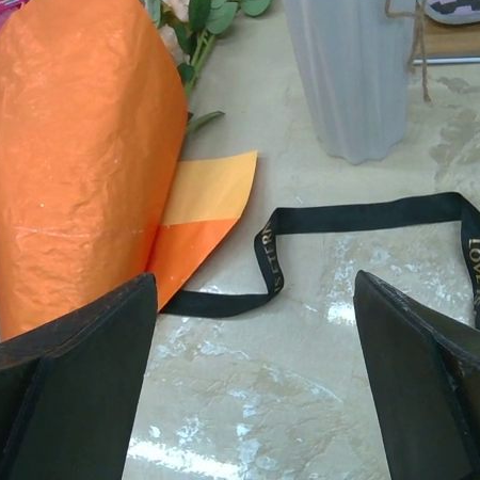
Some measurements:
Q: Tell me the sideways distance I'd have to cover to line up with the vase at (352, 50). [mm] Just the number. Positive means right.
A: 57
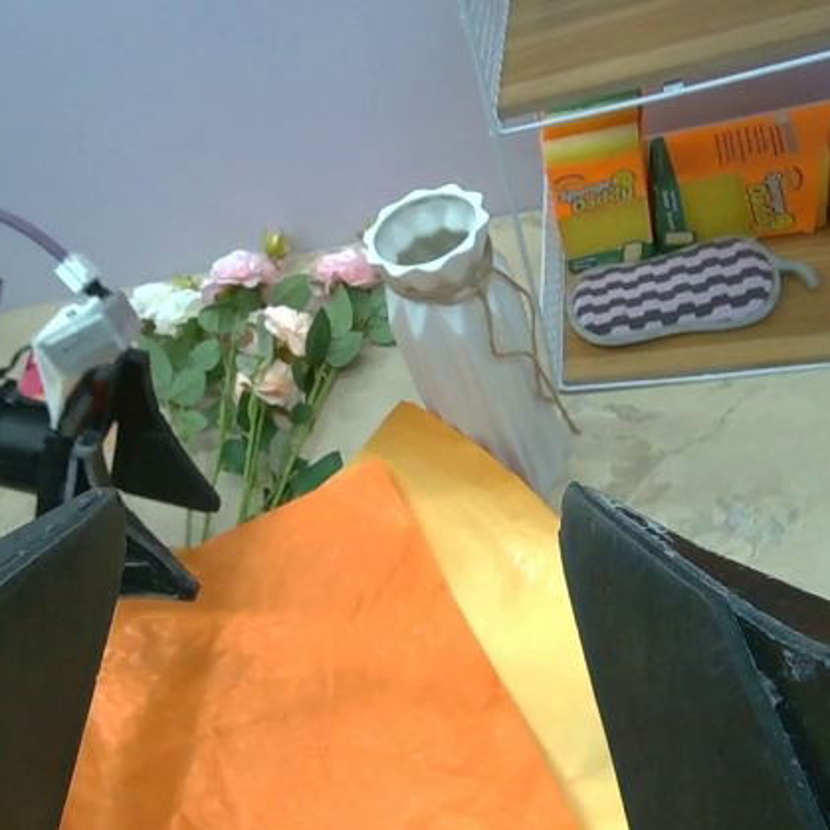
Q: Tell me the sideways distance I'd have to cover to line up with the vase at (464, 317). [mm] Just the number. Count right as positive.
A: 66
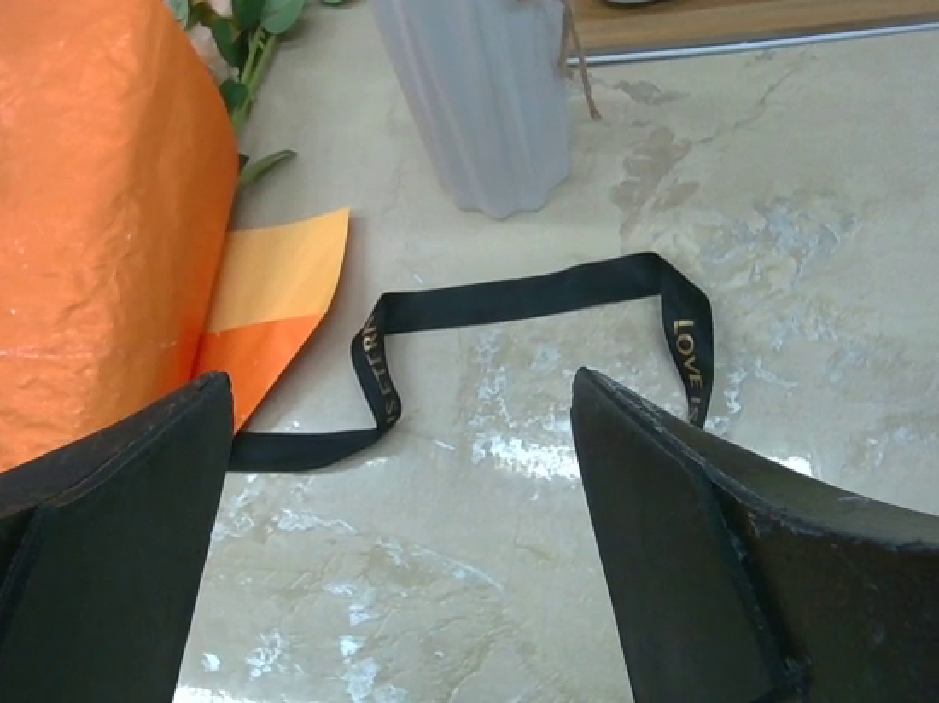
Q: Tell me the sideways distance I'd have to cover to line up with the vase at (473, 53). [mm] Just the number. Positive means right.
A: 28
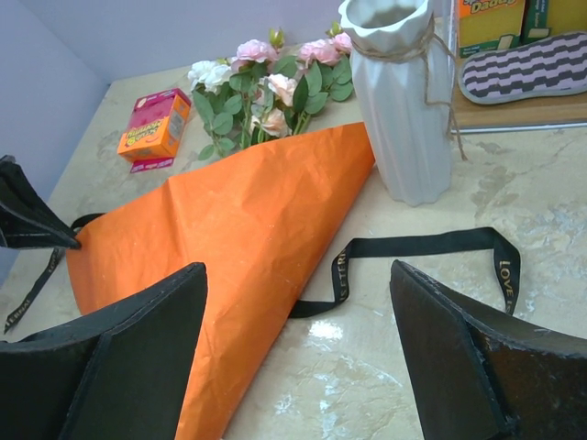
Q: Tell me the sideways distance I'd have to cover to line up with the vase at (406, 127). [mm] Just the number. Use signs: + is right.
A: 94
